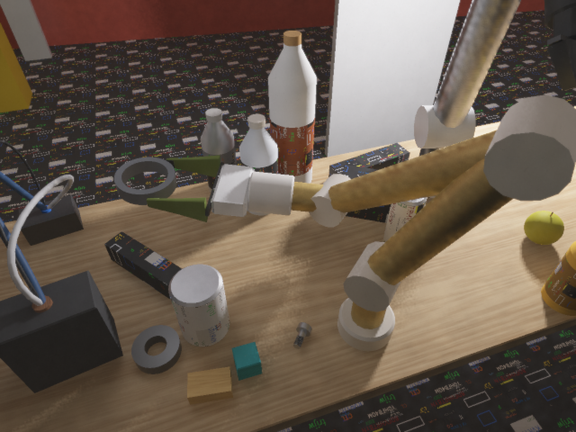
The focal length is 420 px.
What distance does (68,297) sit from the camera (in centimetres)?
53.7

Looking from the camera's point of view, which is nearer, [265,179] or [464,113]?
[265,179]

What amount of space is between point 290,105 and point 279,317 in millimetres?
371

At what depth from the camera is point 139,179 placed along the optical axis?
1.990 metres

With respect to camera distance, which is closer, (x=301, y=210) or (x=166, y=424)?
(x=166, y=424)

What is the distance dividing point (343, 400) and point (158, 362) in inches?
10.31

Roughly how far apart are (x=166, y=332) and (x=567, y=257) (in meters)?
0.612

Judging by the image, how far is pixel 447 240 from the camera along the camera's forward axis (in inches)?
17.04

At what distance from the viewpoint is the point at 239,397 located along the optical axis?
1.862 ft

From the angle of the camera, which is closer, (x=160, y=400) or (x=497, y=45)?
(x=160, y=400)

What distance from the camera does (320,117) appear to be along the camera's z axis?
2406 mm

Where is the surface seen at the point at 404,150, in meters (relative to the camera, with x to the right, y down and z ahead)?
(0.260, -0.145, 0.926)

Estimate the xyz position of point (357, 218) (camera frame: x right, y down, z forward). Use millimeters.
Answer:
(138, 4, 823)

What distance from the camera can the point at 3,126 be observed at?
7.694ft

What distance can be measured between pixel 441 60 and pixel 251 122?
5.137ft

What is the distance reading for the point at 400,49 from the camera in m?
1.837

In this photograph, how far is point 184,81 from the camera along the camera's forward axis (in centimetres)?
274.9
